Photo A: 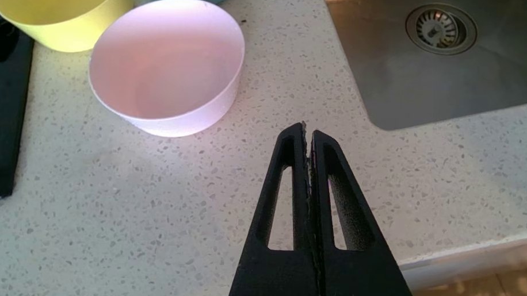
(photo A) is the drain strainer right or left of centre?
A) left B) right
B)

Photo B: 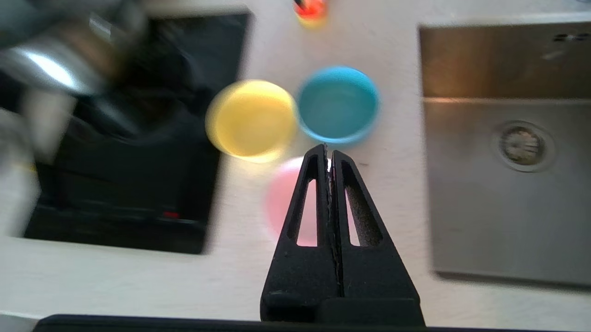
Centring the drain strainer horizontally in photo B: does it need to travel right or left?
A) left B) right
A)

